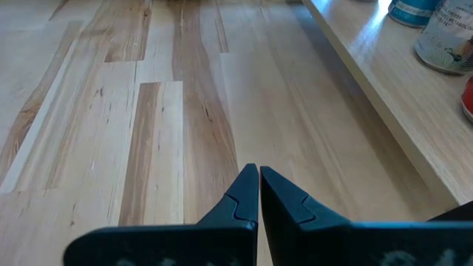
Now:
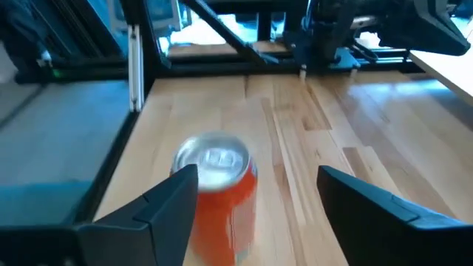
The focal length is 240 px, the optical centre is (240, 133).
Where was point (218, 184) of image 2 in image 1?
out of view
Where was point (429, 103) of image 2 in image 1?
[291, 28]
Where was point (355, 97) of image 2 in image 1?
[201, 21]
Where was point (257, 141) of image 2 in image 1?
[23, 77]
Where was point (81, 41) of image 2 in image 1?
out of view
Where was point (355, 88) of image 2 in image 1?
[208, 10]
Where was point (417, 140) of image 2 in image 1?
[249, 71]
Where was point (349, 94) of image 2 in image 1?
[195, 17]
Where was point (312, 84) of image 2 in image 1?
[156, 5]
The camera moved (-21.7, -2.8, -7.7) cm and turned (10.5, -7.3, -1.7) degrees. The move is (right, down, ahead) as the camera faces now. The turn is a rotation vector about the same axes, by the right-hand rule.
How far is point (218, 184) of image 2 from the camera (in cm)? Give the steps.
Match in image 1: out of view, so can't triangulate
Estimated depth ≈ 15.4 cm
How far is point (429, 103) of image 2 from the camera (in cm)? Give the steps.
Match in image 1: (291, 28)
Lens distortion: small
Without the rotation = (291, 28) rotated by (-10.5, 7.3, 1.7) degrees = (322, 76)
Parallax in x = 322 − 429 = -107 px
Pixels from centre = 322 − 240 = 82 px
Depth = (focal length × move right − pixels from centre × move ahead) / parallax = (240 × (-21.7) − 82 × (-7.7)) / (-107) = (-5208 − (-631.4)) / (-107) = -4576.6 / (-107) = 42.8 cm
